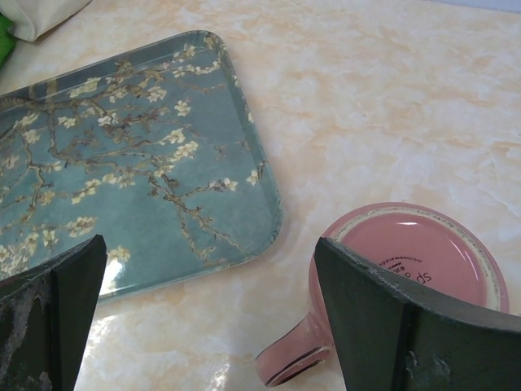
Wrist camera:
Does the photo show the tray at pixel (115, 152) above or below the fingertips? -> above
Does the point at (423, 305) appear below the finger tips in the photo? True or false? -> true
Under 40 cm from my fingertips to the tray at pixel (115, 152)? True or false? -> true
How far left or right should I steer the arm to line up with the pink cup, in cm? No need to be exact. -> right 9
